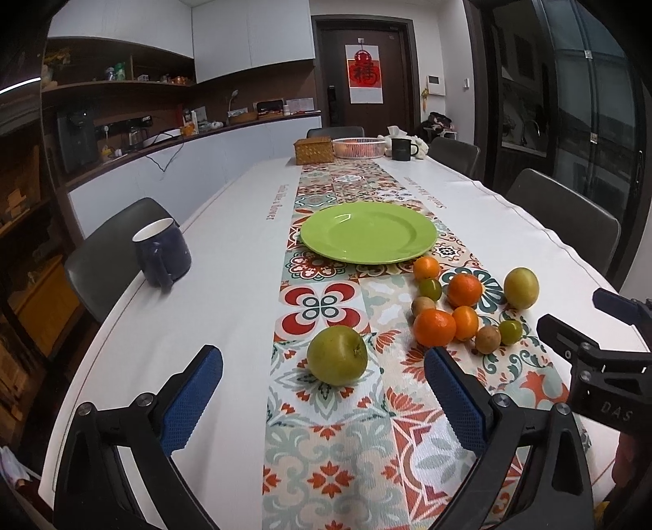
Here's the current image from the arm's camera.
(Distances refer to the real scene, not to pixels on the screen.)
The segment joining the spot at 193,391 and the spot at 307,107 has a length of 2404 mm.
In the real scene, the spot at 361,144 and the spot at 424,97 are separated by 1699 mm, point to point.
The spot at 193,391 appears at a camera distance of 80 mm.
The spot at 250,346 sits 245 mm from the camera.
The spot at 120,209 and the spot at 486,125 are 2474 mm apart.
